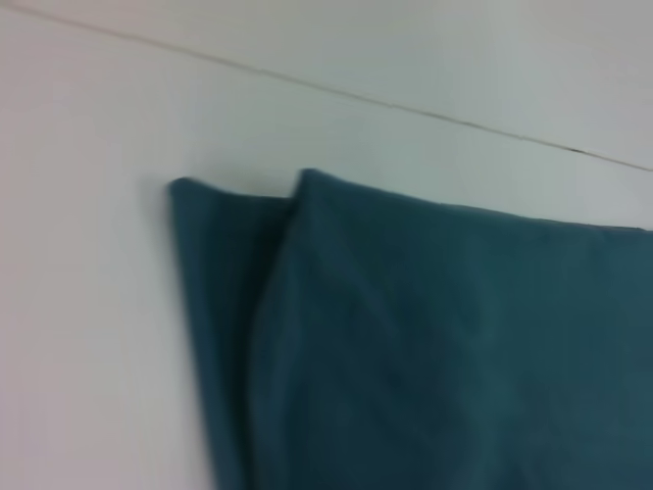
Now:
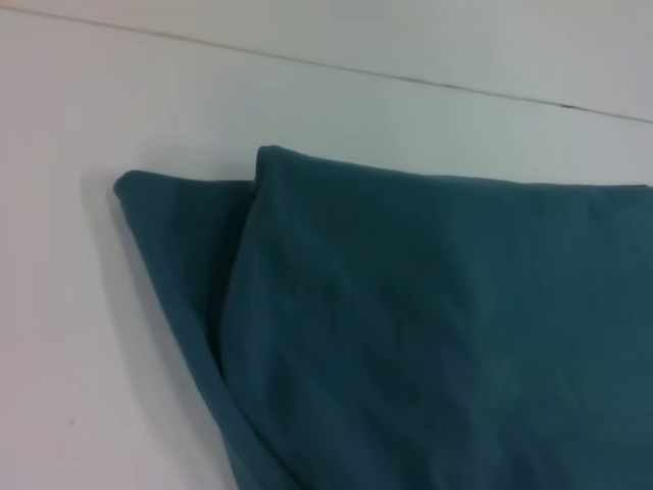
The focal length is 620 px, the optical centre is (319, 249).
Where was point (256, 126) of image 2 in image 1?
[290, 146]
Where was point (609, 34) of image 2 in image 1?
[613, 84]
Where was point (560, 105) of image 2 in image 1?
[565, 148]
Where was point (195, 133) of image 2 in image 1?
[236, 149]
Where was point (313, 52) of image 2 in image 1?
[343, 82]
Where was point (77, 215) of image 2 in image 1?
[130, 216]
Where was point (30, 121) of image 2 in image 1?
[91, 127]
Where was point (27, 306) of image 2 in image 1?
[85, 294]
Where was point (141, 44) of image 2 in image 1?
[191, 64]
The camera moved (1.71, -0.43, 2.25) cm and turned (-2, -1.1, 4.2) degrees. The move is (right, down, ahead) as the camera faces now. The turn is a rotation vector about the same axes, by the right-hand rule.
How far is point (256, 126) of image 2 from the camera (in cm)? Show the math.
Same point in image 1: (290, 146)
Lens distortion: small
Corrected for the turn = (290, 146) rotated by (2, 1.1, -4.2) degrees = (293, 126)
Shift in x = 293 - 256 = 37 px
Pixels from centre = 293 - 319 = -26 px
Depth = (focal length * move right - pixels from centre * move ahead) / shift = (620 * 1.71 - (-26) * 2.25) / 37 = (1060.2 - (-58.5)) / 37 = 1118.7 / 37 = 30.2 cm
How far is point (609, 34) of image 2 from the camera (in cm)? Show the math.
Same point in image 1: (613, 84)
Lens distortion: small
Corrected for the turn = (613, 84) rotated by (2, 1.1, -4.2) degrees = (617, 37)
Shift in x = 617 - 609 = 8 px, too small to triangulate
Estimated depth: about 56.1 cm
